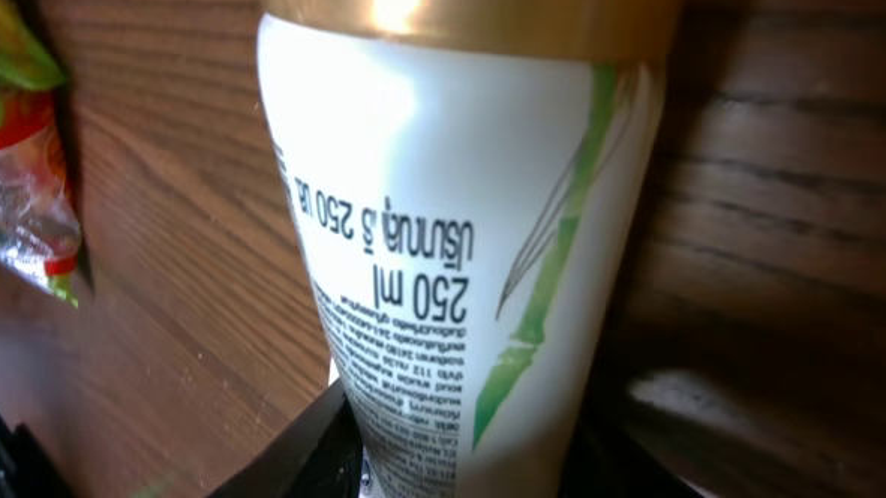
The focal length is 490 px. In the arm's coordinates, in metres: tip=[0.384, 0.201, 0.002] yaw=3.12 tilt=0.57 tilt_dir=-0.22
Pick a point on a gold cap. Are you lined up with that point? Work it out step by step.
Gold cap: pixel (532, 18)
Going straight down, the gripper lands at: (456, 404)
Gap right in the picture ≈ 0.023 m
Gap up in the picture ≈ 0.067 m
Picture right, in the arm's axes = (cos(yaw), sin(yaw)) = (cos(3.12), sin(3.12)) = (-1.000, 0.022)
Picture up, in the arm's axes = (-sin(yaw), cos(yaw)) = (-0.022, -1.000)
Move = gap right × picture right + gap up × picture up = 0.023 × (-1.000, 0.022) + 0.067 × (-0.022, -1.000) = (-0.024, -0.066) m
Target = tip + move = (0.384, 0.201) + (-0.024, -0.066) = (0.360, 0.135) m
Length of the move = √((-0.024)² + (-0.066)²) = 0.070 m
Lined up (within 0.02 m)? 0.070 ≥ 0.02, so no
